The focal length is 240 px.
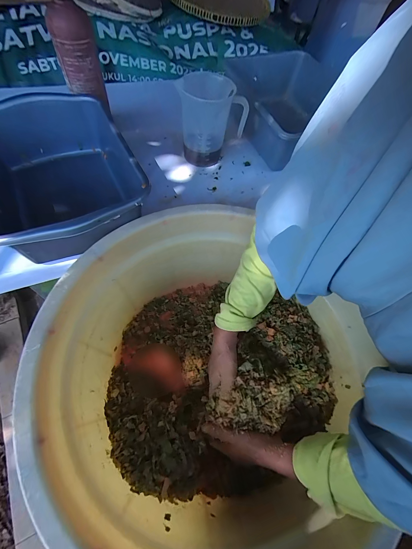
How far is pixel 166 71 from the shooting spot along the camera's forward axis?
2.967ft

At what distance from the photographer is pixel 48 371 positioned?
13.11 inches

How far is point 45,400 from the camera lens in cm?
31.7

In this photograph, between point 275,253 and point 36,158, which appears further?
point 36,158

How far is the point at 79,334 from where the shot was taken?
401mm

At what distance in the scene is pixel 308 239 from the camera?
289 mm

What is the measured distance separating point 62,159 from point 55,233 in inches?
11.92

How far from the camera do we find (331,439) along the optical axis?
0.329 m

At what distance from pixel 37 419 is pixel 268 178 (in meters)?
0.632

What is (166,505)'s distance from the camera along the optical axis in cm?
36.7

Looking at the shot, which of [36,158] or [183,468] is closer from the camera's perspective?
[183,468]

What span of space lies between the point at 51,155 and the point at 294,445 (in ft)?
2.392

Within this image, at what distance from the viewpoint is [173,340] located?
54.7 cm

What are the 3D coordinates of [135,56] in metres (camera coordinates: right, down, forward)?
(-0.251, -0.781, 0.862)

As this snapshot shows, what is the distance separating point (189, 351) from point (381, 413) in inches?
13.73

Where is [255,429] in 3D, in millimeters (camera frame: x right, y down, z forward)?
(79, 249, 385)

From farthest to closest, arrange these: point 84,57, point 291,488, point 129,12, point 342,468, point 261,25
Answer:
point 261,25
point 129,12
point 84,57
point 291,488
point 342,468

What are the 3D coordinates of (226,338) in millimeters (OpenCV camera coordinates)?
(36, 112, 417)

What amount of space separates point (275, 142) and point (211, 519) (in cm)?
73.0

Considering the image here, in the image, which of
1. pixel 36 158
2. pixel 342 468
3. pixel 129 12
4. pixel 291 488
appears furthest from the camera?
pixel 129 12

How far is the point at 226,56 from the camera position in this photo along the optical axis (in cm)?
96.8

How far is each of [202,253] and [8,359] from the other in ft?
3.485

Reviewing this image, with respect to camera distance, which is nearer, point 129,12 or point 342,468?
point 342,468
